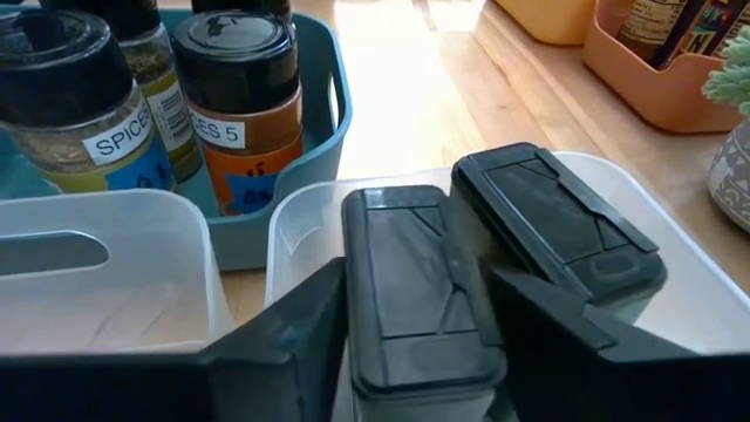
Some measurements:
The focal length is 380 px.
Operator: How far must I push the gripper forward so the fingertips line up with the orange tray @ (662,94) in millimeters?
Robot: About 189 millimetres.
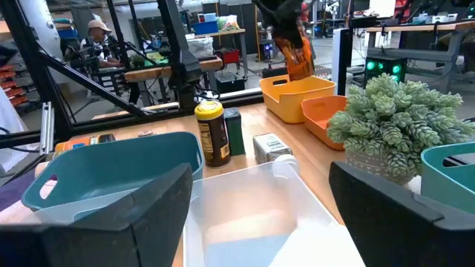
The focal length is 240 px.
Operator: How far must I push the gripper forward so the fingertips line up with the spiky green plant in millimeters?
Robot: About 171 millimetres.
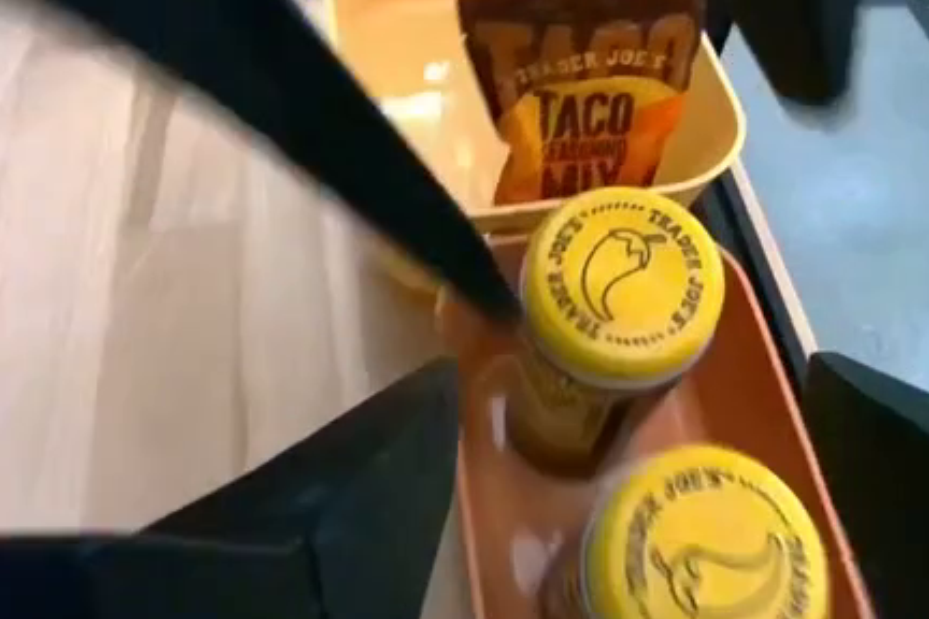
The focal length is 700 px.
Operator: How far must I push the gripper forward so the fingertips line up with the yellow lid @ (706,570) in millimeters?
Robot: About 8 millimetres.
